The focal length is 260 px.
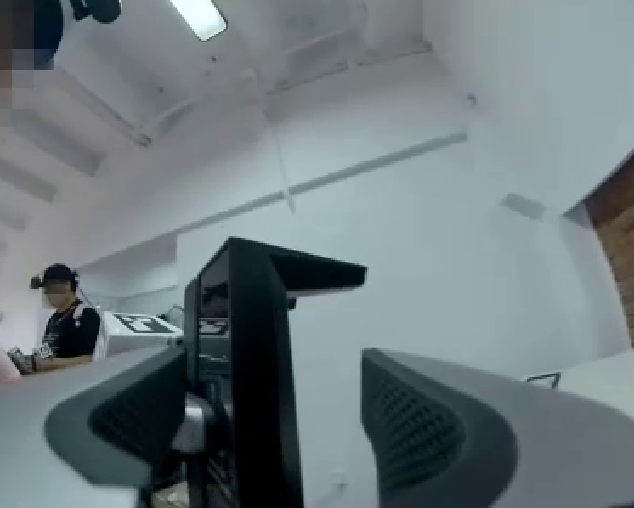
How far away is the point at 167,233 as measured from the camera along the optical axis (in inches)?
74.05

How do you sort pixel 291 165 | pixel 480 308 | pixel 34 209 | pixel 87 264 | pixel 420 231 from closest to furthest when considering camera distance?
pixel 480 308 → pixel 420 231 → pixel 291 165 → pixel 87 264 → pixel 34 209

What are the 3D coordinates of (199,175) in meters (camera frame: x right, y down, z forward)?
(-0.984, -0.657, 1.940)

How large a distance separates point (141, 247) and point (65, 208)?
7.166 feet

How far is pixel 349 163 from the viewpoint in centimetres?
160.9

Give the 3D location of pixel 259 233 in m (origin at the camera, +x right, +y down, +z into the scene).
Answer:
(-0.392, -0.137, 1.710)

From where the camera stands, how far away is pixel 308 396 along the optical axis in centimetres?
137.2

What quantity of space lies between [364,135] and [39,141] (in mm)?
3376

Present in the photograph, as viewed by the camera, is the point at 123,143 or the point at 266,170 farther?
the point at 123,143

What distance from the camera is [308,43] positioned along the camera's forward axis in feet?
5.119

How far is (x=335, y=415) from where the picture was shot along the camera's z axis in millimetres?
1311

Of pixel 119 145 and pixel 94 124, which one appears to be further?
pixel 119 145

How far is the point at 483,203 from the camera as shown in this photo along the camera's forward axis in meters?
1.381

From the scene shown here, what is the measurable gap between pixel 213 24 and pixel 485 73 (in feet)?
5.398

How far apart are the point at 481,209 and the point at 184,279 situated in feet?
6.698

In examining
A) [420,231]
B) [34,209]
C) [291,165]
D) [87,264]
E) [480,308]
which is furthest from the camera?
[34,209]

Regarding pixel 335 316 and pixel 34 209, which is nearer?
pixel 335 316

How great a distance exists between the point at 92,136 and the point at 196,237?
204.1cm

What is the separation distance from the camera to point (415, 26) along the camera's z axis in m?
1.558

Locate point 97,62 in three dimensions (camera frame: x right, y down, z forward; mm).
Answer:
(-1778, -1585, 1272)

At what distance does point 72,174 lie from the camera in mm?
2371

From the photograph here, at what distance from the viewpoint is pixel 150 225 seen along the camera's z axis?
1962 millimetres

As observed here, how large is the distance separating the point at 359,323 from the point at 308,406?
21.40 inches
